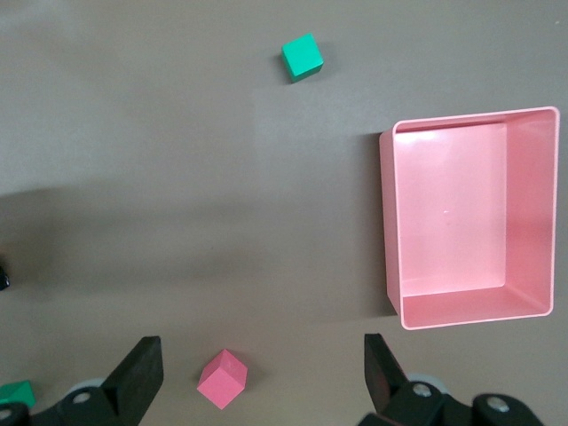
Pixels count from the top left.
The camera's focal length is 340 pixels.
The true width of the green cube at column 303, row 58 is 53 millimetres.
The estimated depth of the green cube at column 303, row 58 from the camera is 517 millimetres.
